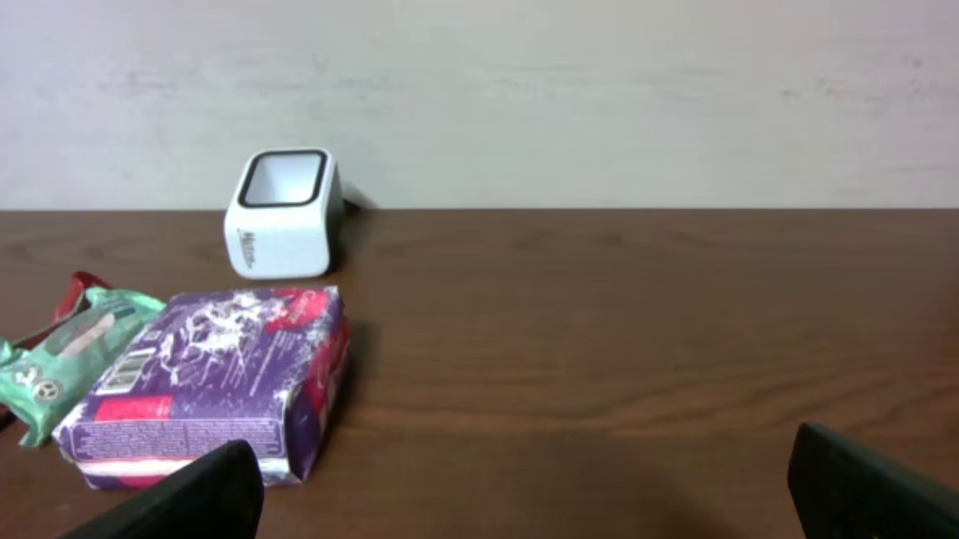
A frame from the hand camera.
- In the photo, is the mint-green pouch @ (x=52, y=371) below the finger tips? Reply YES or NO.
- NO.
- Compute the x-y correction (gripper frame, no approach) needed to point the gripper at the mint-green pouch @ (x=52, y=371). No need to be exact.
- Left by 28 cm, then down by 11 cm.
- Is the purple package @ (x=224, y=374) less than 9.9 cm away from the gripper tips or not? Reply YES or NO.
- NO.
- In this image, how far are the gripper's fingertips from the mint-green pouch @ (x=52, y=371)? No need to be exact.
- 36 cm.
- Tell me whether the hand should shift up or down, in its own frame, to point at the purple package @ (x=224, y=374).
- Down.
